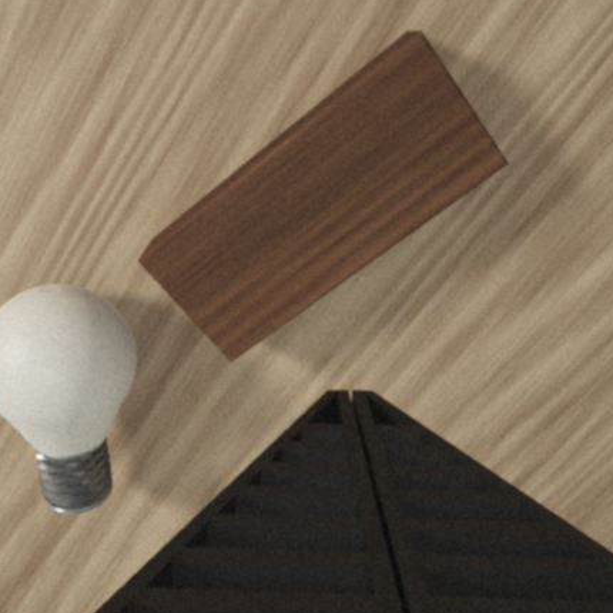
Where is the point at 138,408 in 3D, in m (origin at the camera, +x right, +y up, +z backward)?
(-0.067, -0.041, -0.262)

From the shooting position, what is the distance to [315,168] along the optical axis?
0.201m

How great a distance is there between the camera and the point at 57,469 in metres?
0.230

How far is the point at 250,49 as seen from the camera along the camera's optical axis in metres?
0.212

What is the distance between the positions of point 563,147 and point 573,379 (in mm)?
91

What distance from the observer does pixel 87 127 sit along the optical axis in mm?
220

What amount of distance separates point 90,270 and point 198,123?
0.067 meters

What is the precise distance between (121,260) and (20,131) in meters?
0.055

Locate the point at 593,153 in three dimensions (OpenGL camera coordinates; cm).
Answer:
(9.6, 5.2, -22.8)

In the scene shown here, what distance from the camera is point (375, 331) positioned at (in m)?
0.252

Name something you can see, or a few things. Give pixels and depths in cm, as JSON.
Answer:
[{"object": "block", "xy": [325, 197], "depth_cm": 20.5}, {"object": "bulb", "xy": [60, 385], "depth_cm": 20.1}]

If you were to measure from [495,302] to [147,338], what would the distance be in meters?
0.131

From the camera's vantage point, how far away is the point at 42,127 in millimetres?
219

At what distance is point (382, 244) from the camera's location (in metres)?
0.211

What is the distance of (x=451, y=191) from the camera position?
20.5 cm
